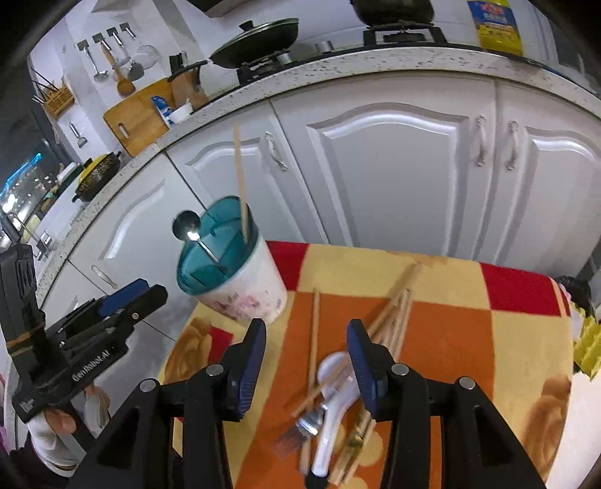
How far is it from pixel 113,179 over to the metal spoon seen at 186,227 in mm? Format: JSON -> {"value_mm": 477}
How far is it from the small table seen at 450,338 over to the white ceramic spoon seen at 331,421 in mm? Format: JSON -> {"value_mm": 157}
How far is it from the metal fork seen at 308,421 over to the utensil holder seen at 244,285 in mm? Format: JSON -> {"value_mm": 162}
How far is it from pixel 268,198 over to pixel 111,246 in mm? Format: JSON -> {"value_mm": 505}
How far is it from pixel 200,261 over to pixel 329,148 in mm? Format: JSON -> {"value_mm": 356}
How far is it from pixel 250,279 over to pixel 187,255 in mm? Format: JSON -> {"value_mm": 109}
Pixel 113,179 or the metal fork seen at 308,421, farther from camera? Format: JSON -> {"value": "pixel 113,179"}
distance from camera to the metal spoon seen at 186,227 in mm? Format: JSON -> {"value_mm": 270}
